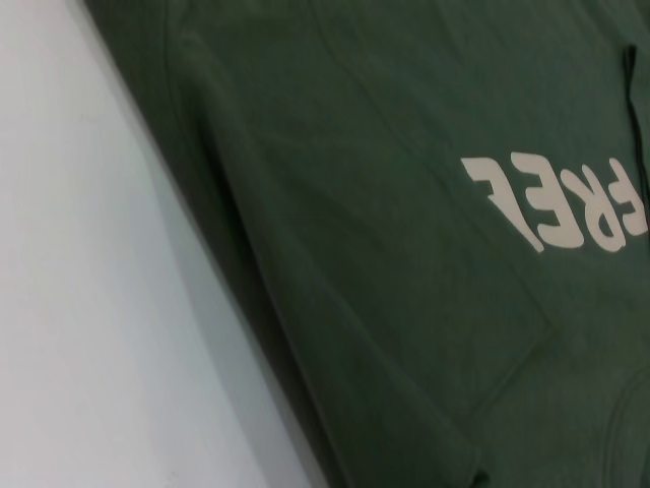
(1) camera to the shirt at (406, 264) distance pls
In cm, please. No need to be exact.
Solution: 24 cm
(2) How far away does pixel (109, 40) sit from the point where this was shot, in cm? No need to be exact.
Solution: 21 cm
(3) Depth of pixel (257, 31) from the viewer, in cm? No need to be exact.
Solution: 25 cm
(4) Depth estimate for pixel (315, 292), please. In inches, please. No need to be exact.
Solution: 8 in
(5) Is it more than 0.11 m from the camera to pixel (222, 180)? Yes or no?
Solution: yes
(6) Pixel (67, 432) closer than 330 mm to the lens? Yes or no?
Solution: yes
